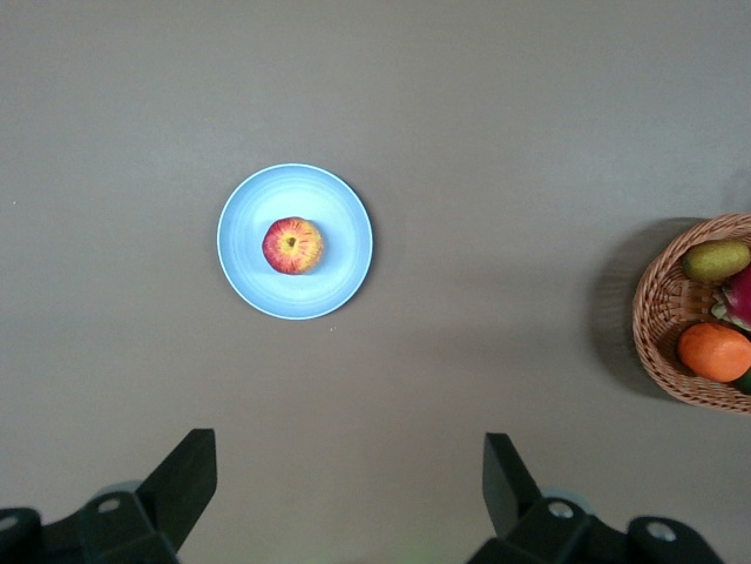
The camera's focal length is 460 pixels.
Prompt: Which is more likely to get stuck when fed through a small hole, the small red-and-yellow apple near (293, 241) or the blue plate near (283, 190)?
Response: The blue plate.

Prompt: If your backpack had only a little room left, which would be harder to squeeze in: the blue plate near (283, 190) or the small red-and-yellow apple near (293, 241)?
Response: The blue plate.

